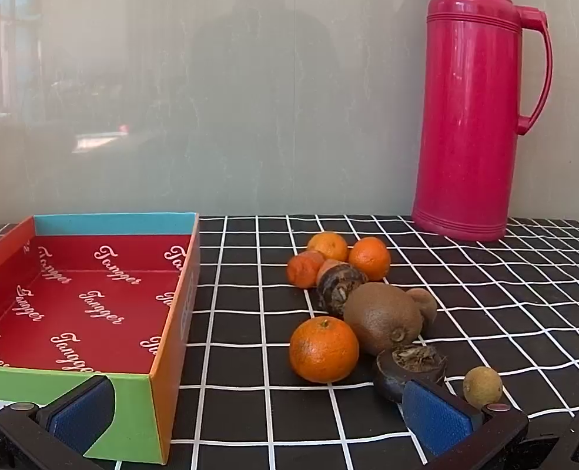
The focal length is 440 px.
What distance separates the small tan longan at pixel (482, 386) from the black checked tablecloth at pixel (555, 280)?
approximately 0.258 meters
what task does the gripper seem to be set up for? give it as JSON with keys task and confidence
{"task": "picking up fruit, probably to put in the open box", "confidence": "medium"}
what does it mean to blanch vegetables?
Boil briefly, then chill in ice water
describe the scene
A gripper faces a pile of mixed fruit on a black tablecloth with white grid lines, with an open colorful box on the left and a pink jug at the back right.
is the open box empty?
Yes, looks empty
